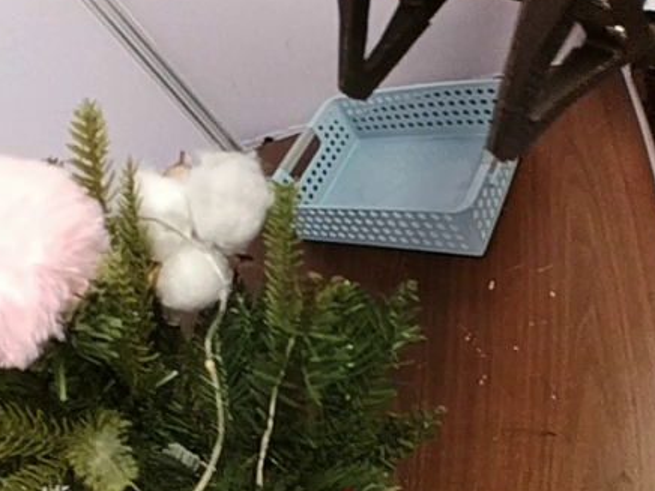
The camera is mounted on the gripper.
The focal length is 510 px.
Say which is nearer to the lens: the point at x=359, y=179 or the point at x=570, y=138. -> point at x=570, y=138
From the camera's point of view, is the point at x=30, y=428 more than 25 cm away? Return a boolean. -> False
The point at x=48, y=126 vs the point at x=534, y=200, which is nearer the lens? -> point at x=534, y=200
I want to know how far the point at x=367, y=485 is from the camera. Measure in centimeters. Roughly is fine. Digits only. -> 18
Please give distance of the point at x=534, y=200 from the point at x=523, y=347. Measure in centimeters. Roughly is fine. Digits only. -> 18
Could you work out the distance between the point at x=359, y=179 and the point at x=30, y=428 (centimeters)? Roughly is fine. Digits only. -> 60
